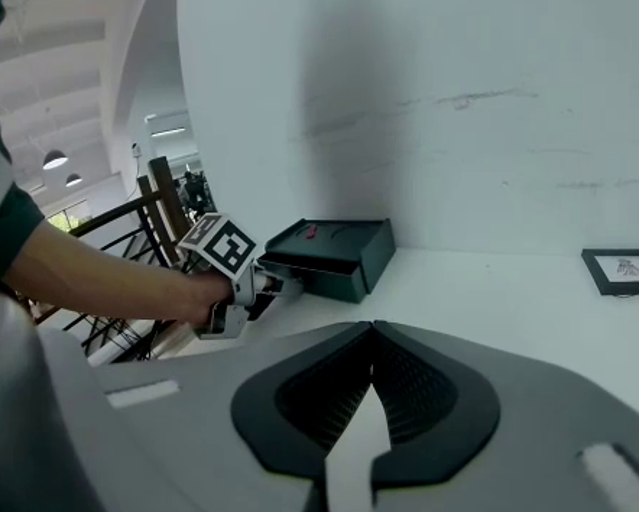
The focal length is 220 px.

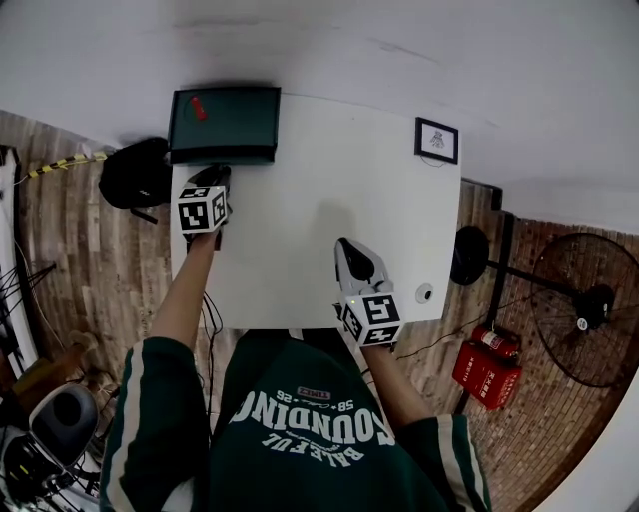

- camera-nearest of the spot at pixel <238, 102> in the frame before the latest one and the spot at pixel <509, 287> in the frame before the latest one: The spot at pixel <509, 287> in the frame before the latest one.
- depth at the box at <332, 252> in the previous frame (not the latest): 398 millimeters.
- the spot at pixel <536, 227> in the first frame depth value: 256 millimeters.
